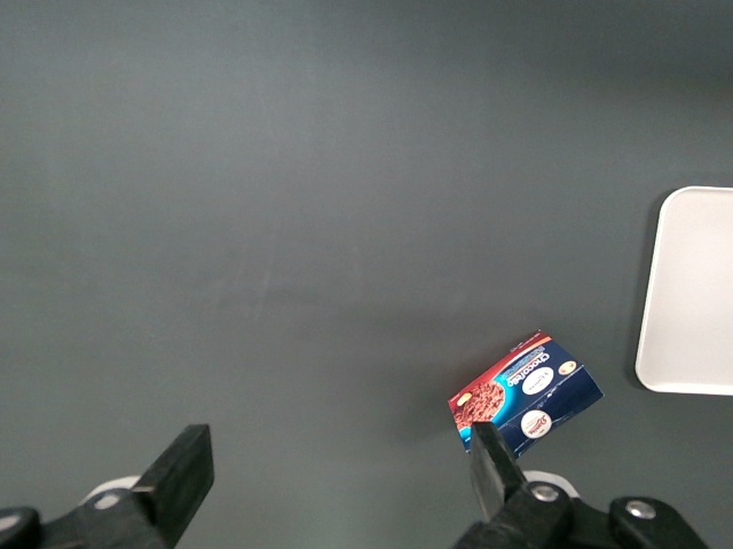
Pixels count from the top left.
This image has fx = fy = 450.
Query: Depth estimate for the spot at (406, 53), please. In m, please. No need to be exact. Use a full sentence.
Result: The spot at (406, 53) sits 0.50 m from the camera.
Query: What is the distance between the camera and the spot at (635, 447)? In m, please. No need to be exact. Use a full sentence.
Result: The camera is separated from the spot at (635, 447) by 0.61 m.
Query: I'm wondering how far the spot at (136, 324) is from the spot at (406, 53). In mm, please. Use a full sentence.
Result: Measured in 3D, the distance from the spot at (406, 53) to the spot at (136, 324) is 462 mm.
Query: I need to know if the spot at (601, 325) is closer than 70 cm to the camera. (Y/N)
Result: Y
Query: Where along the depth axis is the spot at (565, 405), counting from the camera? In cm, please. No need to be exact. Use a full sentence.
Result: The z-distance from the camera to the spot at (565, 405) is 47 cm.
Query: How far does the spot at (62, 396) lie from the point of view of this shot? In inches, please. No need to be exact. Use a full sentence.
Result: The spot at (62, 396) has a depth from the camera of 23 in.
